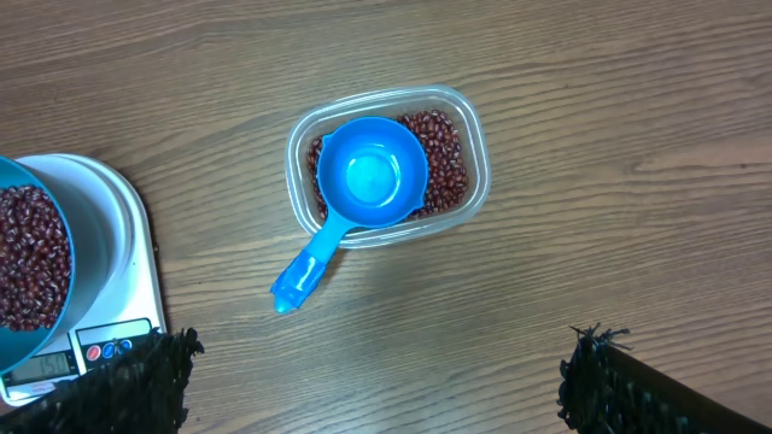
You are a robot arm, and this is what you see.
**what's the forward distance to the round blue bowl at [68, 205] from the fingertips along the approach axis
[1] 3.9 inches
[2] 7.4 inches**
2

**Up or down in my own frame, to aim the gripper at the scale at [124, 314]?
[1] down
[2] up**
1

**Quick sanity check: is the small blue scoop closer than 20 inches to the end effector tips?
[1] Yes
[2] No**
1

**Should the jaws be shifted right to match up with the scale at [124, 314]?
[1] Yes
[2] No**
2

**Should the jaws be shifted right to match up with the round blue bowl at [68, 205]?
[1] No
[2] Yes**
1

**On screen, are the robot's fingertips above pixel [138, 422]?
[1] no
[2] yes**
2

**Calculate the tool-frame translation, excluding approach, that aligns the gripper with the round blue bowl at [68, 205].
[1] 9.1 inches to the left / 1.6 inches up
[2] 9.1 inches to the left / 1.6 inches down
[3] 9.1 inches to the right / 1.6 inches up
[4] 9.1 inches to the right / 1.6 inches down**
2

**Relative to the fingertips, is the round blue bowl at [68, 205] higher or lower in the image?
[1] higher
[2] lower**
1

